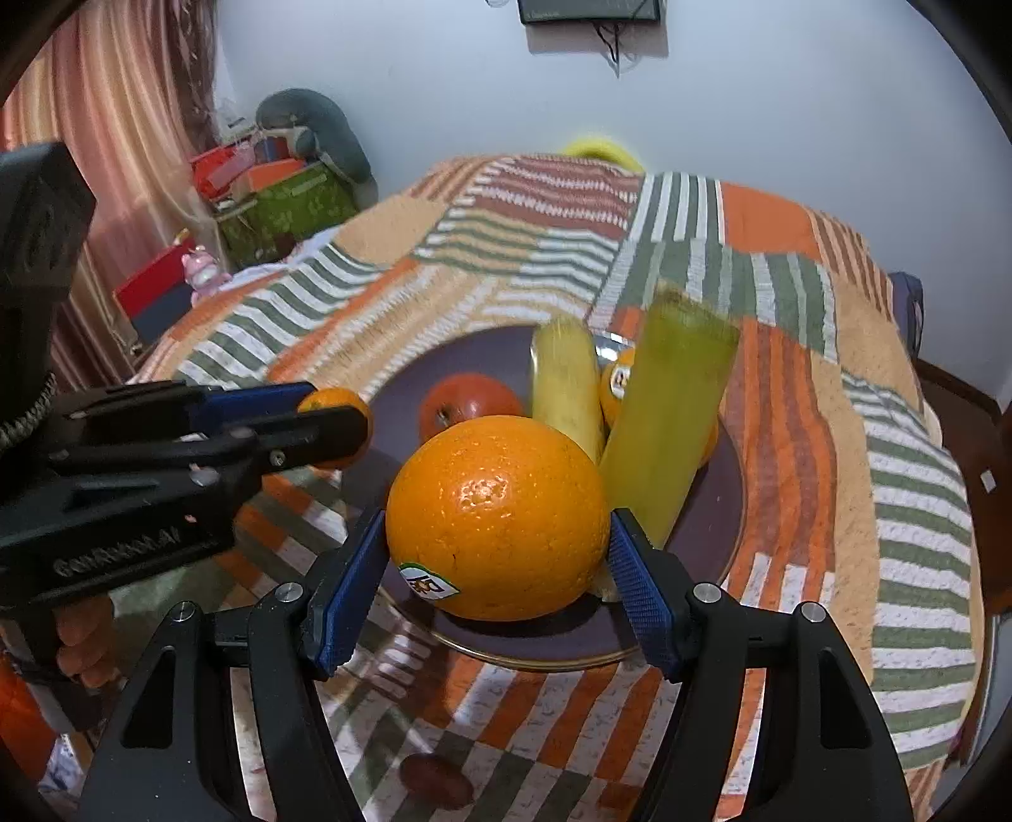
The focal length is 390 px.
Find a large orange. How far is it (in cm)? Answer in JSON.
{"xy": [497, 515], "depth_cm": 9.4}
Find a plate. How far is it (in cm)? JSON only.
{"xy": [585, 635], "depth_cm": 12.8}
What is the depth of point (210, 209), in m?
1.13
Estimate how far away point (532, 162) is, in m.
0.46
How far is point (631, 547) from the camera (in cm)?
9.4
